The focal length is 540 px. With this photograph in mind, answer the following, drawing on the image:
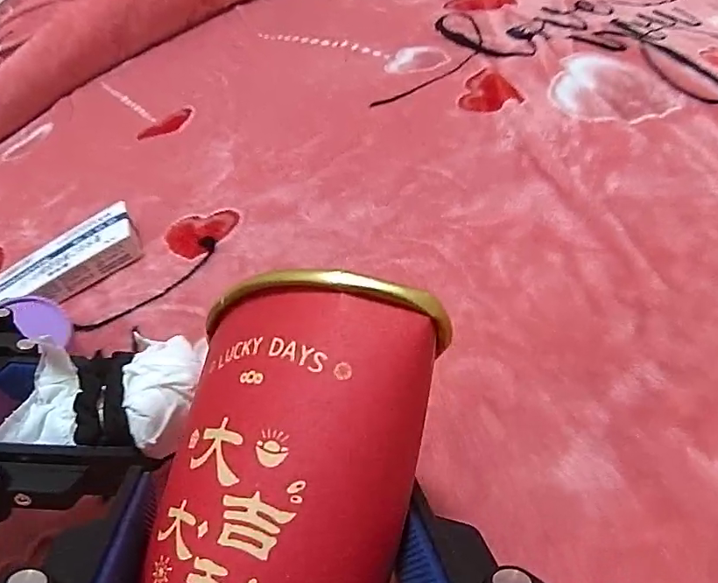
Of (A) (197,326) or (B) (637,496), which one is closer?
(B) (637,496)

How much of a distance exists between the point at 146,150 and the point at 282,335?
0.401 metres

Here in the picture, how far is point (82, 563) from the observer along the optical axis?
72 mm

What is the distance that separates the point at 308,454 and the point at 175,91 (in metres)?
0.547

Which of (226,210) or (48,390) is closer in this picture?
(48,390)

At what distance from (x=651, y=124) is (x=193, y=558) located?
33.6 cm

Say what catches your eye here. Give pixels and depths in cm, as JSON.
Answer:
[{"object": "red cup", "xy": [297, 502], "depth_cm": 8.4}]

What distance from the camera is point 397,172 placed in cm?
30.7

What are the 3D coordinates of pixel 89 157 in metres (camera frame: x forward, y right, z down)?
(0.472, -0.257, -0.138)

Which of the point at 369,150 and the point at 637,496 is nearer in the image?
the point at 637,496

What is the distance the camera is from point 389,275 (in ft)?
0.802

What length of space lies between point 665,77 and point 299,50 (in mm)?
357

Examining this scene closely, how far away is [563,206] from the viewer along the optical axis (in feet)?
0.835

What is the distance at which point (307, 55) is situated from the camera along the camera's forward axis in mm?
501

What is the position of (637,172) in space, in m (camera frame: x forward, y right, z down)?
(0.262, 0.153, -0.066)

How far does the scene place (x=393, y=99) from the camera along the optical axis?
378 mm

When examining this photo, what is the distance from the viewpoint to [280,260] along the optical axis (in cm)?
27.2

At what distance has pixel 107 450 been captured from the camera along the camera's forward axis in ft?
0.450
